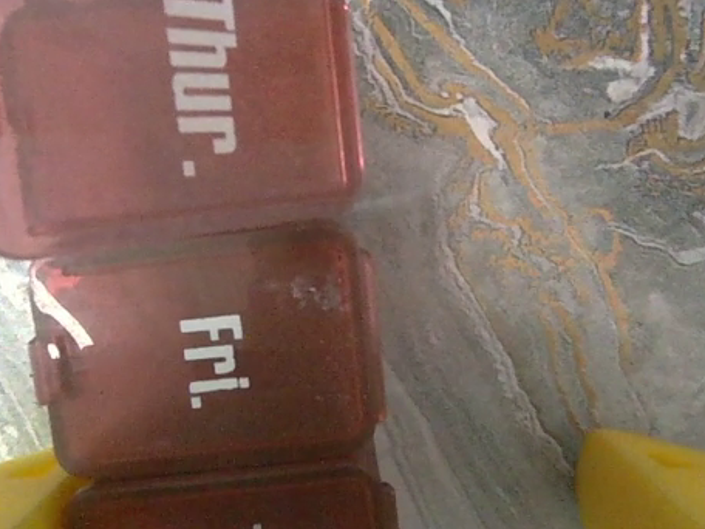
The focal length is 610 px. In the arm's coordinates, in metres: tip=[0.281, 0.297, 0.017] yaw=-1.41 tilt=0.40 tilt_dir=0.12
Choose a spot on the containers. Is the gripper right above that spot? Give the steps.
Containers: at (198, 344)
Where the gripper would land: (353, 464)
Gap right in the image ≈ -0.017 m
Gap up in the image ≈ 0.025 m
Image right, in the arm's axes = (cos(yaw), sin(yaw)) = (cos(-1.41), sin(-1.41)) = (0.160, -0.987)
Image up, in the arm's axes = (-sin(yaw), cos(yaw)) = (0.987, 0.160)
Move = gap right · image right + gap up · image up = -0.017 · (0.160, -0.987) + 0.025 · (0.987, 0.160) = (0.022, 0.021) m
Target = tip + move = (0.281, 0.297) + (0.022, 0.021) = (0.303, 0.318) m
Length of the move = √(0.022² + 0.021²) = 0.030 m
Lined up (within 0.02 m)? 0.030 ≥ 0.02, so no
